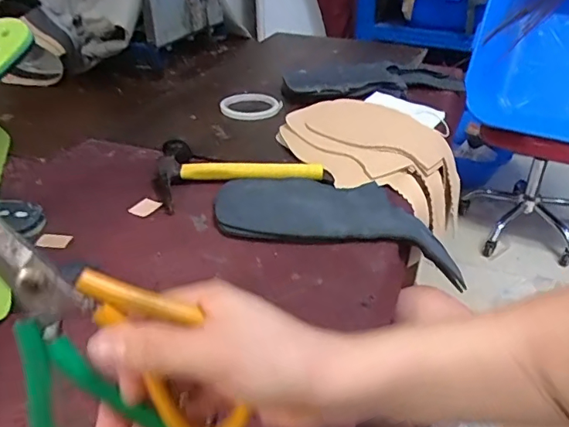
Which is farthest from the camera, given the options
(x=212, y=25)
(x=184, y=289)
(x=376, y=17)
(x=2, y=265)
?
(x=376, y=17)

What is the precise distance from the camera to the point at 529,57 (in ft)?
4.94

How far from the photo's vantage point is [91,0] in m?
0.93

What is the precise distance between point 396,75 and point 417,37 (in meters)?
1.12

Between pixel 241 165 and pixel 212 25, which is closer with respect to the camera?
pixel 241 165

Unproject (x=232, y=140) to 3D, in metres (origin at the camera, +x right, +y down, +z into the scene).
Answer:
(-0.072, -0.103, 0.726)

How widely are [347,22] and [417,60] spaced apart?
1.31 m

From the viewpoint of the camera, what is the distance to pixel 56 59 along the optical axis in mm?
872

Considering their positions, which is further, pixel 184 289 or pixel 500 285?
pixel 500 285

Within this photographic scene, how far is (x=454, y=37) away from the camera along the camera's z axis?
1.92 metres

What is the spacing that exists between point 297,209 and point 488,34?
1220mm

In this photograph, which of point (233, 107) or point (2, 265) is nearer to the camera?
point (2, 265)

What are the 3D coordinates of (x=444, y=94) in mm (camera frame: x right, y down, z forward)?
(288, -214, 880)

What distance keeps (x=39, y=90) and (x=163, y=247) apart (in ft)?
1.64

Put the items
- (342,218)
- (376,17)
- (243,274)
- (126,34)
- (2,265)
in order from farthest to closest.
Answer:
(376,17), (126,34), (342,218), (243,274), (2,265)

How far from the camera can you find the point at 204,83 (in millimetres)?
906

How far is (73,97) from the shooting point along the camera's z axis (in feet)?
2.83

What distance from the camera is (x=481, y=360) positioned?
0.847 feet

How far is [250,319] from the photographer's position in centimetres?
24.3

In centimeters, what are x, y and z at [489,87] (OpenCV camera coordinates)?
(63.1, -38.7, 148.9)

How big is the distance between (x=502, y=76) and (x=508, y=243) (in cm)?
53.5

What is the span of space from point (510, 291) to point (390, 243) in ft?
3.85

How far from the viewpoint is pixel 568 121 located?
1.45 m
